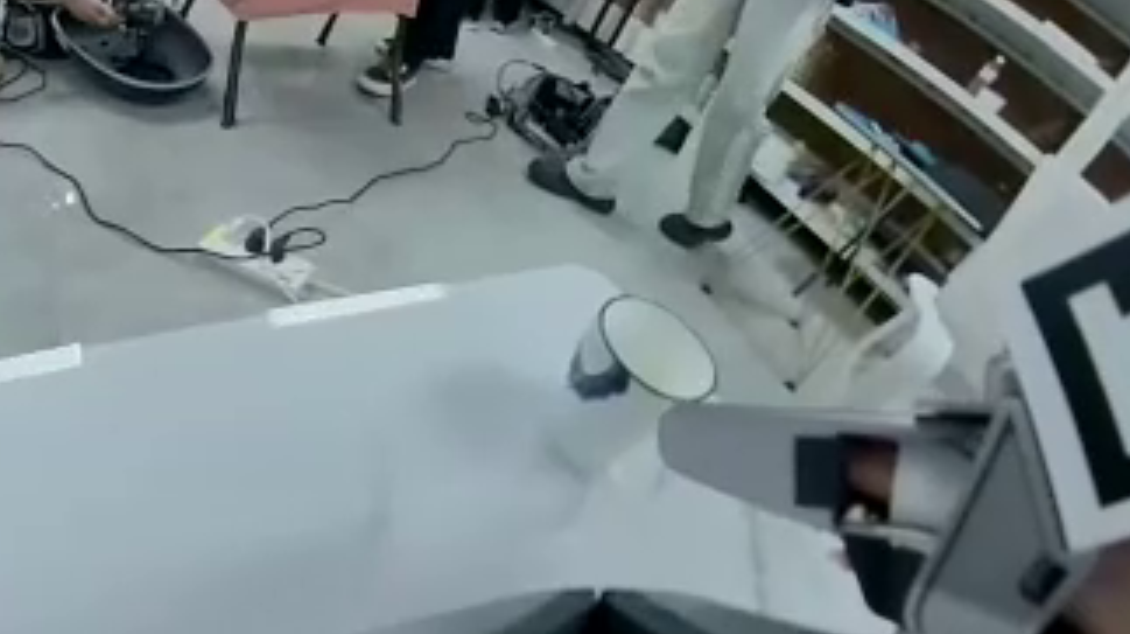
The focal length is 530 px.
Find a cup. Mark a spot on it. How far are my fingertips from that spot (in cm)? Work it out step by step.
Where the fingertips would meet: pixel (626, 568), depth: about 11.0 cm
Cup: pixel (655, 338), depth: about 30.5 cm
Ahead = object depth - fingertip depth = 30.5 - 11.0 = 19.5 cm
Right of the fingertips: about 3.0 cm
Down from the fingertips: about -4.6 cm
Distance = sqrt(ahead^2 + right^2 + down^2) = sqrt(19.5^2 + 3.0^2 + (-4.6)^2) = 20.3 cm
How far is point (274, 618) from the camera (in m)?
0.183
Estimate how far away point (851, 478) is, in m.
0.126
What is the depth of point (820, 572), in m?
0.356
